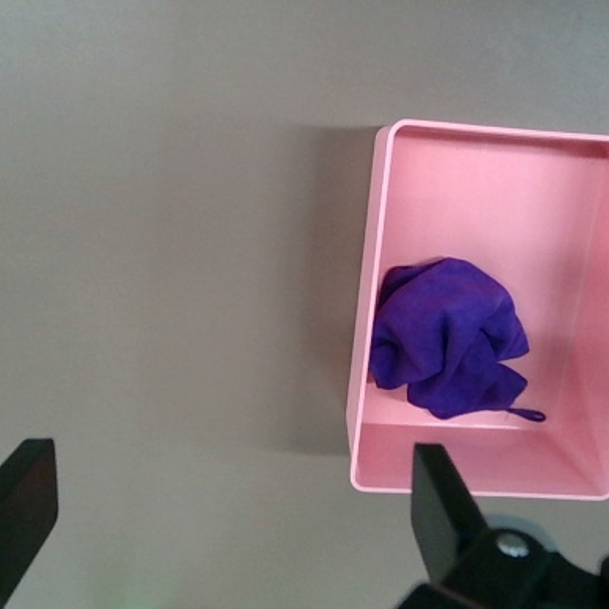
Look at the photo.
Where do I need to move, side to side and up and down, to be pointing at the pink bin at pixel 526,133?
209mm right, then 103mm up.

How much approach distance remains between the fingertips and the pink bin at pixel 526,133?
329mm.

